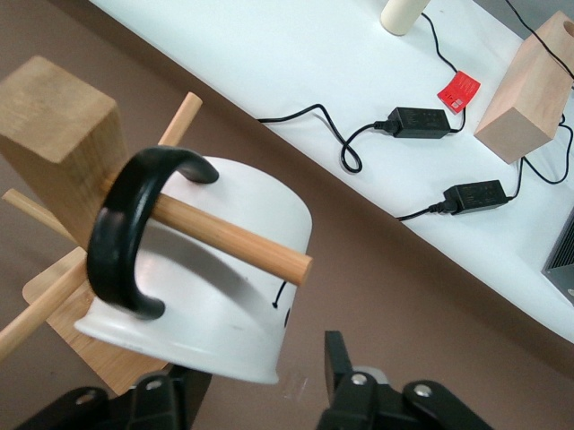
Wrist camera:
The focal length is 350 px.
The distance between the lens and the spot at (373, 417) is 4 inches.
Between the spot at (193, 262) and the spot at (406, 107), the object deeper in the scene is the spot at (406, 107).
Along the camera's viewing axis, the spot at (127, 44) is 20 inches out.
